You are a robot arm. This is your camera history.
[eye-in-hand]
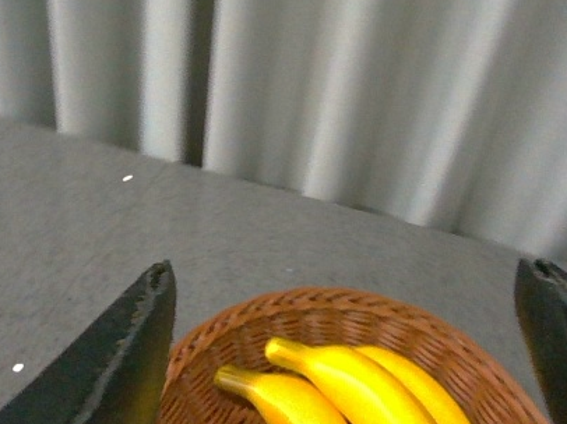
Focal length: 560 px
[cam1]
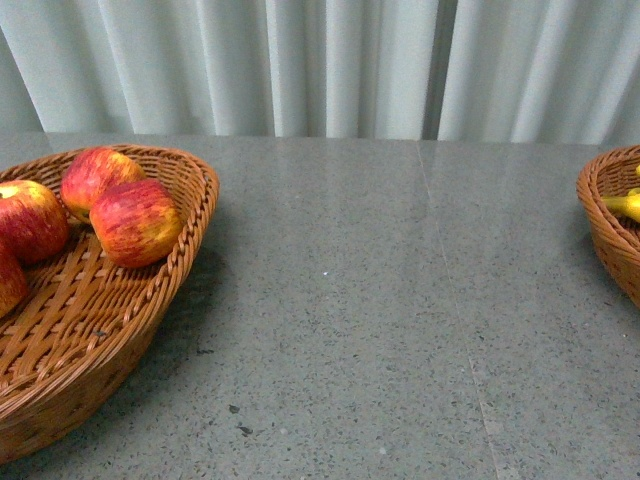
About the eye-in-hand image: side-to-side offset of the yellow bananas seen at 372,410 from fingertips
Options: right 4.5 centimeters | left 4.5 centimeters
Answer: right 4.5 centimeters
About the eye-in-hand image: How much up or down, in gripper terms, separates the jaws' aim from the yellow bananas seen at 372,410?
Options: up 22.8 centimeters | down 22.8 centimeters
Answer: down 22.8 centimeters
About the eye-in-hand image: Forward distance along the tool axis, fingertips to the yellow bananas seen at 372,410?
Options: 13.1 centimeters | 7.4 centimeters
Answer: 13.1 centimeters
